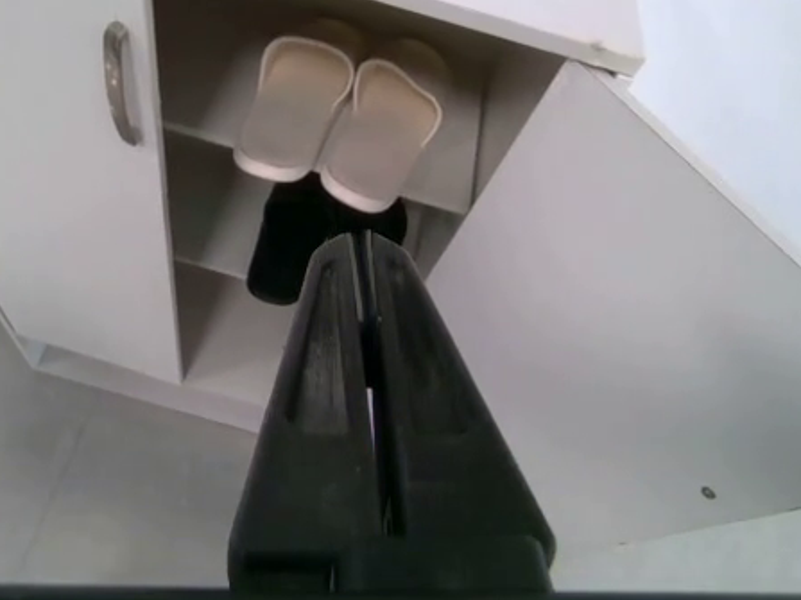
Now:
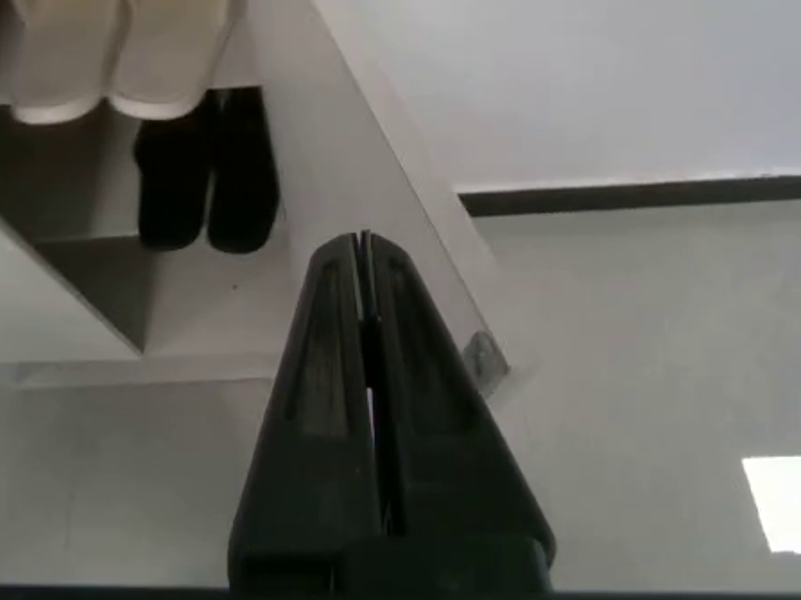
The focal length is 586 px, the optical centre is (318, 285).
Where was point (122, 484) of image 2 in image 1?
[109, 496]
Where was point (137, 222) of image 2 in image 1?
[247, 269]
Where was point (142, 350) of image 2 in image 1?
[185, 376]
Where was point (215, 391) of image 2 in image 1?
[226, 435]
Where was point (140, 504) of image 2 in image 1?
[120, 521]
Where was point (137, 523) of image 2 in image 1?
[111, 540]
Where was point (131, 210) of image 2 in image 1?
[245, 257]
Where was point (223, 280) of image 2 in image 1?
[274, 336]
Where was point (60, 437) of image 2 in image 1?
[62, 430]
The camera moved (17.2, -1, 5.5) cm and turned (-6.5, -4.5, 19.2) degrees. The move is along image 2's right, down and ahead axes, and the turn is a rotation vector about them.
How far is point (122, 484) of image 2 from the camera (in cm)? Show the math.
In image 1: (109, 496)
Lens distortion: small
With the camera's turn undone = (109, 496) rotated by (6.5, 4.5, -19.2) degrees = (231, 467)
Parallax in x = 231 − 122 = 109 px
Pixels from centre = 231 − 318 = -87 px
Depth = (focal length × move right − pixels from centre × move ahead) / parallax = (586 × 17.2 − (-87) × 5.5) / 109 = (10079.2 − (-478.5)) / 109 = 10557.7 / 109 = 96.9 cm
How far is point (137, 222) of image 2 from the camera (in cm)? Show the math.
In image 1: (247, 269)
Lens distortion: small
With the camera's turn undone = (247, 269) rotated by (6.5, 4.5, -19.2) degrees = (280, 220)
Parallax in x = 280 − 137 = 143 px
Pixels from centre = 280 − 318 = -38 px
Depth = (focal length × move right − pixels from centre × move ahead) / parallax = (586 × 17.2 − (-38) × 5.5) / 143 = (10079.2 − (-209)) / 143 = 10288.2 / 143 = 71.9 cm
